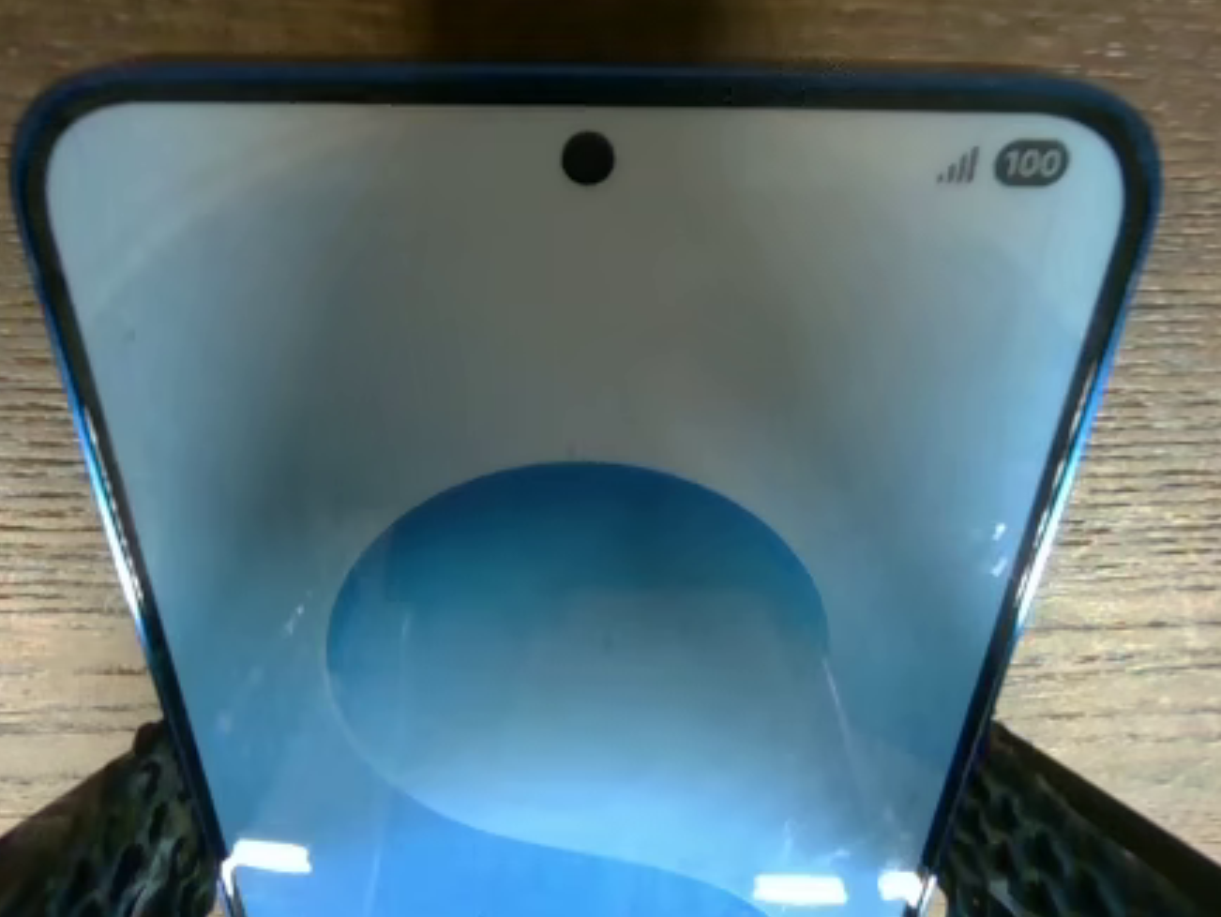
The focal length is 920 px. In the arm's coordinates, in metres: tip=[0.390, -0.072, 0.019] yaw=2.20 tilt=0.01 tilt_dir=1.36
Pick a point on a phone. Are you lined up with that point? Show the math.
Phone: at (580, 364)
Where the gripper would land: (577, 775)
Offset right in the picture ≈ 0.000 m
Offset up in the picture ≈ 0.049 m
Picture right, in the arm's axes = (cos(yaw), sin(yaw)) = (cos(2.20), sin(2.20)) = (-0.589, 0.808)
Picture up, in the arm's axes = (-sin(yaw), cos(yaw)) = (-0.808, -0.589)
Move = offset right × picture right + offset up × picture up = 0.000 × (-0.589, 0.808) + 0.049 × (-0.808, -0.589) = (-0.040, -0.029) m
Goal = tip + move = (0.390, -0.072) + (-0.040, -0.029) = (0.350, -0.101) m
Length of the move = √((-0.040)² + (-0.029)²) = 0.049 m
Lined up (within 0.02 m)? 0.049 ≥ 0.02, so no
